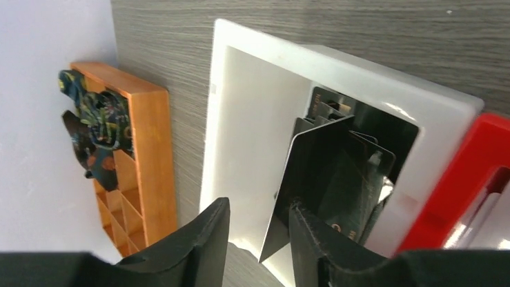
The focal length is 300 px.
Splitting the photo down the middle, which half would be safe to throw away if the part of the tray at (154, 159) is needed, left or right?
right
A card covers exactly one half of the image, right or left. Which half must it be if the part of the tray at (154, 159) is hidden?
left
